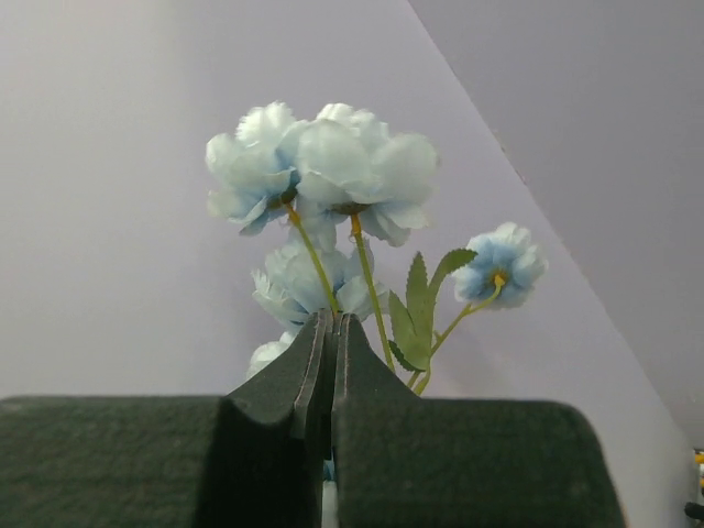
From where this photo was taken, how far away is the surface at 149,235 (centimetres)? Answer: Maybe 26.4 centimetres.
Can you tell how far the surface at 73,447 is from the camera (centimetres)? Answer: Around 3.1 centimetres.
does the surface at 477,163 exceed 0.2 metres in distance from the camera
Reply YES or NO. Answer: YES
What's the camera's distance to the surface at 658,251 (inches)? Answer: It's 20.3 inches away.
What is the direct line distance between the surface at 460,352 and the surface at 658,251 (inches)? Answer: About 11.9 inches, straight-line.
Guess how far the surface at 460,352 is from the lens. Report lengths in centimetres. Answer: The depth is 41.0 centimetres.
